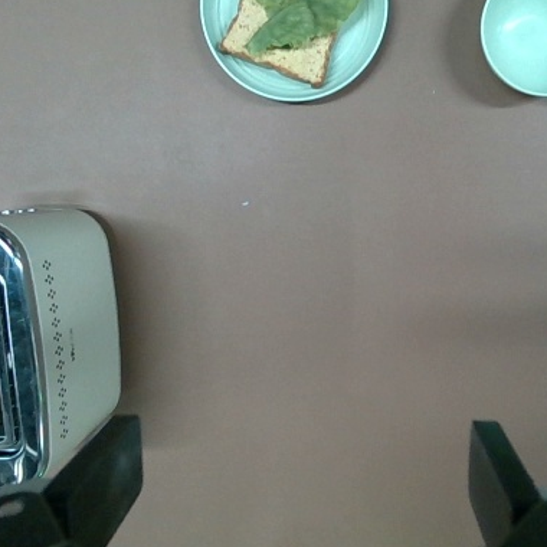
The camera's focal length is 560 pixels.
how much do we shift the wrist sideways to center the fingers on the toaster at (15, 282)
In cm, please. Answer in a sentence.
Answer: The side offset from the fingertips to the toaster at (15, 282) works out to 26.6 cm to the left.
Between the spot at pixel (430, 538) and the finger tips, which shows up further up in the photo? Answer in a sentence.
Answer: The finger tips are further up in the photo.
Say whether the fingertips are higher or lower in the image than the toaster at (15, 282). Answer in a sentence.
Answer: In the image, the fingertips appear lower than the toaster at (15, 282).
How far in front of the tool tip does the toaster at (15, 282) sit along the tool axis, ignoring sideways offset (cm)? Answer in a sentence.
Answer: The axial distance from the jaws to the toaster at (15, 282) is 30.5 cm.
